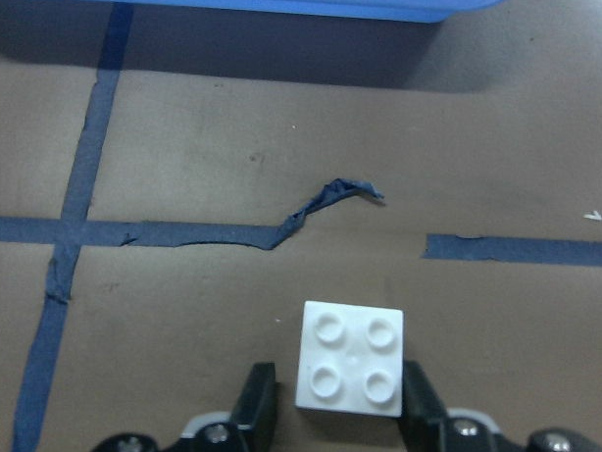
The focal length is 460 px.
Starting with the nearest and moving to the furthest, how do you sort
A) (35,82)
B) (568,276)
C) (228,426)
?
(228,426)
(568,276)
(35,82)

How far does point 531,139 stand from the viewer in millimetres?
193

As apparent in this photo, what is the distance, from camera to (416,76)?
20.3 centimetres

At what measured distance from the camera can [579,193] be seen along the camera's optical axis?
0.185 meters

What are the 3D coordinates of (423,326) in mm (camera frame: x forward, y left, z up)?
(163, -44, -36)

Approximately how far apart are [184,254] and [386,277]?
0.076 meters

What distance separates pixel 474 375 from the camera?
0.517 feet

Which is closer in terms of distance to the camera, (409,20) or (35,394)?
(35,394)

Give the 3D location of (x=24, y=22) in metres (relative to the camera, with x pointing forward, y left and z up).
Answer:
(0.206, 0.126, 0.093)

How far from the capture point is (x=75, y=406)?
15.0 centimetres

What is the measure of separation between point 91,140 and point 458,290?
6.16 inches

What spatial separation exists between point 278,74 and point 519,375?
152mm

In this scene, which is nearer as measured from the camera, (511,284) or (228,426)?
(228,426)

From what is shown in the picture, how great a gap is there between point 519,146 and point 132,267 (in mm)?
163

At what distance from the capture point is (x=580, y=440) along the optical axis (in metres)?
0.101

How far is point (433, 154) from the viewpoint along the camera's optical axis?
0.189 m

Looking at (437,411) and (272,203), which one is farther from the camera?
(272,203)

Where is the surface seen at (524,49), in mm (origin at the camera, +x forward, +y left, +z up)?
(211, -104, 82)

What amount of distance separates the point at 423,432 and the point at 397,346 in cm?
2.5

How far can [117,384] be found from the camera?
0.153 metres

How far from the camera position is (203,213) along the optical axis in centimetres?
17.7

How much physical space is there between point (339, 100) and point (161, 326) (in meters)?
0.117

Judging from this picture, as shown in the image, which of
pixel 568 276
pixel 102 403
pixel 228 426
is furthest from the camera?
pixel 568 276
